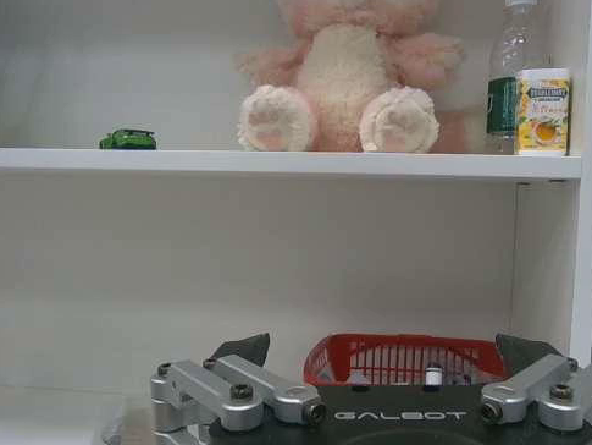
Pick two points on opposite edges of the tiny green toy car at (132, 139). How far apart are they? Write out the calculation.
Physical span: about 5.1 cm
Edge pixels: (104, 138), (155, 140)
Span in the image = sqrt((155 - 104)^2 + (140 - 138)^2) = 51 px
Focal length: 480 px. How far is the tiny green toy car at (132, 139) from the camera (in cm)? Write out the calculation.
Depth = focal length * physical span / span in the image = 480 * 5.1 / 51 = 48.0 cm
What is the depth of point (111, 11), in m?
0.669
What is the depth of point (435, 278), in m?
0.656
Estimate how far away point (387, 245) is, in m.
0.658
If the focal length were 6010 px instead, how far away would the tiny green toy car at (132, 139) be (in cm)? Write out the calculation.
Depth = focal length * physical span / span in the image = 6010 * 5.1 / 51 = 601.0 cm
